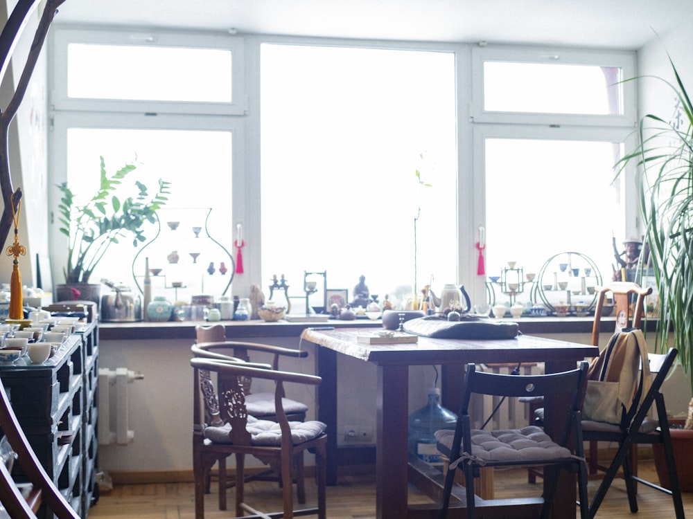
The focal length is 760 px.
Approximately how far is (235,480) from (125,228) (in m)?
1.61

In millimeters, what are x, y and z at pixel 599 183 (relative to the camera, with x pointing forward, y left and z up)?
(5266, -1749, 524)

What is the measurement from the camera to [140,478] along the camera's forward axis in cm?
423

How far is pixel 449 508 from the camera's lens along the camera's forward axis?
2951 millimetres

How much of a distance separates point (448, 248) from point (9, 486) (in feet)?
13.0

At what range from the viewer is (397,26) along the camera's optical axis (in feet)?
15.5

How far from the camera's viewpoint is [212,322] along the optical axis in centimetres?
455

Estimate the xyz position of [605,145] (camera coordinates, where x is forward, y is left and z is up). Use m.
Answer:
(5.29, -1.80, 0.79)

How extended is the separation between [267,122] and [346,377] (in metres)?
1.69

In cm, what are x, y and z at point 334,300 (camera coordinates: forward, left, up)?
(478, 8, -26)

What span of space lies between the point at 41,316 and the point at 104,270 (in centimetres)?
192

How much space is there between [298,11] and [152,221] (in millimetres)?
1514

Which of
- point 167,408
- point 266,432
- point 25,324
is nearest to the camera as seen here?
point 25,324

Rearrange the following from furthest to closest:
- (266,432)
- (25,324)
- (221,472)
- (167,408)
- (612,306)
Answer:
(612,306)
(167,408)
(221,472)
(266,432)
(25,324)

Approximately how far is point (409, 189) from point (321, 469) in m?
2.40

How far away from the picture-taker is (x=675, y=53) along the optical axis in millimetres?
4840

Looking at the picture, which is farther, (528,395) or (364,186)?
(364,186)

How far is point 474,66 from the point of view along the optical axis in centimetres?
506

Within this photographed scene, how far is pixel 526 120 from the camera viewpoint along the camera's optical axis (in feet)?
16.8

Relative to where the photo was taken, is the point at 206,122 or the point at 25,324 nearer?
the point at 25,324

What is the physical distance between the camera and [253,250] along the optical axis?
477 centimetres

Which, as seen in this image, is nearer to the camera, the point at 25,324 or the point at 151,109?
the point at 25,324

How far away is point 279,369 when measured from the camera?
14.6ft
